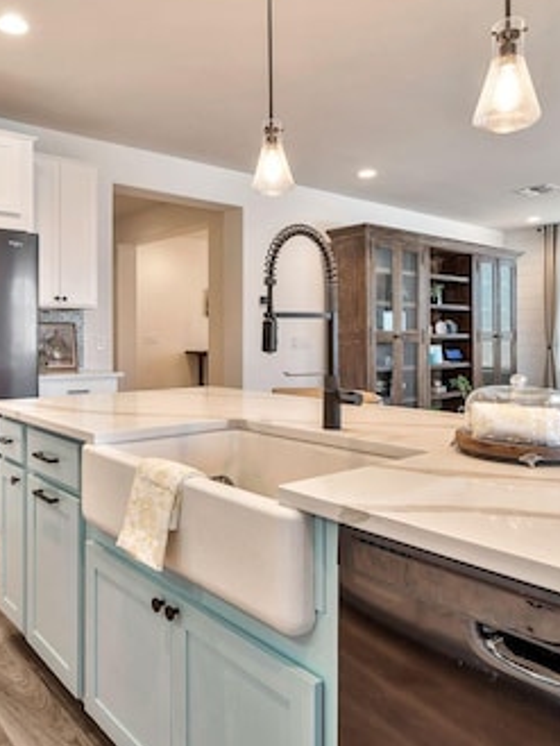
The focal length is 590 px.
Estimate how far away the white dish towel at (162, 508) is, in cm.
120.3
